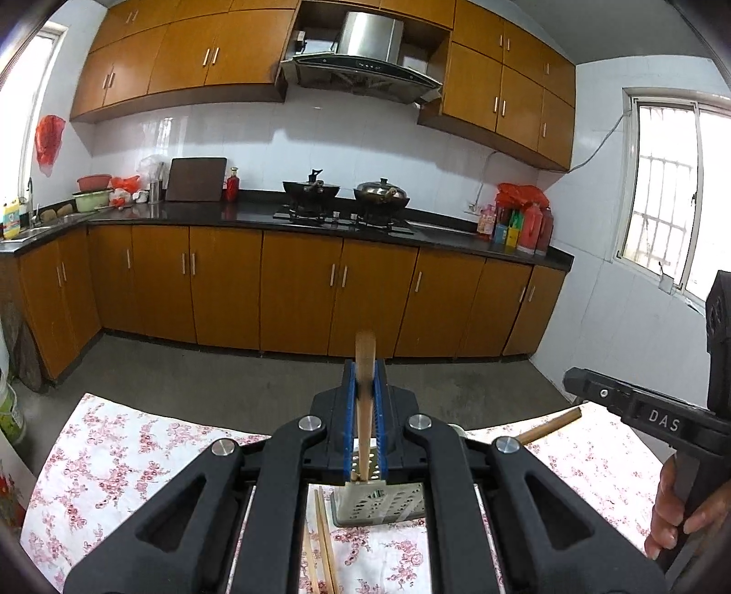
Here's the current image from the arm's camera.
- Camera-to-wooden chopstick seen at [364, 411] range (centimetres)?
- 11.8 centimetres
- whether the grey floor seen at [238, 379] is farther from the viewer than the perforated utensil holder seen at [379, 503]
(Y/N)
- Y
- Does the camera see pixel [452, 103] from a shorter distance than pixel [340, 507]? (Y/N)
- N
